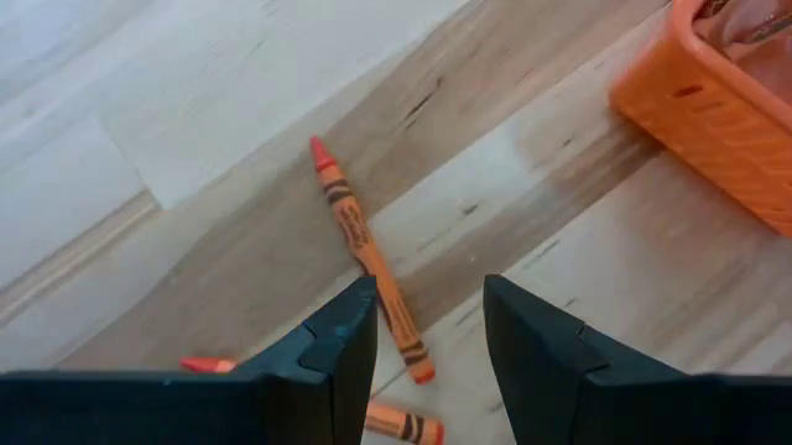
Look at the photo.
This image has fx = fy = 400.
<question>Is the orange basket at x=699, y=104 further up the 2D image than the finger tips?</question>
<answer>Yes.</answer>
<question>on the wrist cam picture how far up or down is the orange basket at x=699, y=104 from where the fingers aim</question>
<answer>Should be 49mm up.</answer>
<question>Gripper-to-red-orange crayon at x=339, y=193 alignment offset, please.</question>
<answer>Translate 31mm left and 18mm up.</answer>
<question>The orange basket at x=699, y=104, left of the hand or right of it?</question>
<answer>Right, as far as I can tell.</answer>
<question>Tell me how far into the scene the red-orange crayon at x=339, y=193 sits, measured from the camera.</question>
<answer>Roughly 140mm from the viewpoint.</answer>
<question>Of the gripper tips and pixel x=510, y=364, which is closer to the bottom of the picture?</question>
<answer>Pixel x=510, y=364 is closer to the bottom edge than the gripper tips.</answer>
